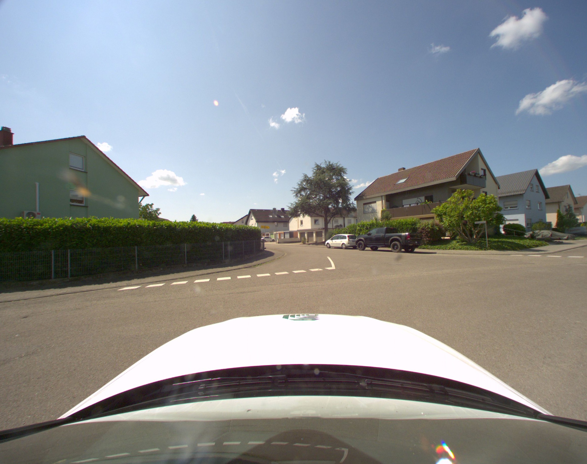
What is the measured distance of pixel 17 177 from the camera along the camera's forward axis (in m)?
13.7

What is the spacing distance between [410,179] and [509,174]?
2368 cm

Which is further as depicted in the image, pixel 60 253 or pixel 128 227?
pixel 128 227

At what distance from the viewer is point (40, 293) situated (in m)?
6.90

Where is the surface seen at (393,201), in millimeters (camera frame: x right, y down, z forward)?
(12978, -3833, 29715)

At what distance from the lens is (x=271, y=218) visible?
71740 mm

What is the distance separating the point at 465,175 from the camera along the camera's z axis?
22.5 m

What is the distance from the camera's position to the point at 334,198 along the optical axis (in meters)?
33.0

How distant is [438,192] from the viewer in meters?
24.8

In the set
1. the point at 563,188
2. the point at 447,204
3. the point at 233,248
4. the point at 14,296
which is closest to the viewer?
the point at 14,296

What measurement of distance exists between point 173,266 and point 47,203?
12219 millimetres

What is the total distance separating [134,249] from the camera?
1016 centimetres

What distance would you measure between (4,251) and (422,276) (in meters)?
14.6

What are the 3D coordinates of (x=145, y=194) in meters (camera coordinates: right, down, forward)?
(-15.74, -3.68, 22.76)

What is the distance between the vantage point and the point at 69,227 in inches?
341

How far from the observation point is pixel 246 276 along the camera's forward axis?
8.51 metres

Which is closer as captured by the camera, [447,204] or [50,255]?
[50,255]

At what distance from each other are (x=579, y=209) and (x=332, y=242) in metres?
73.5

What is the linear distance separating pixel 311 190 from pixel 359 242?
1736 centimetres

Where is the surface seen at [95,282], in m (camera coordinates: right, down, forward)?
(-7.65, 1.94, 8.33)

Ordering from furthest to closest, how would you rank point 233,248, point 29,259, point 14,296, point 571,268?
point 233,248
point 29,259
point 571,268
point 14,296

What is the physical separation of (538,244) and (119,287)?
2932 centimetres
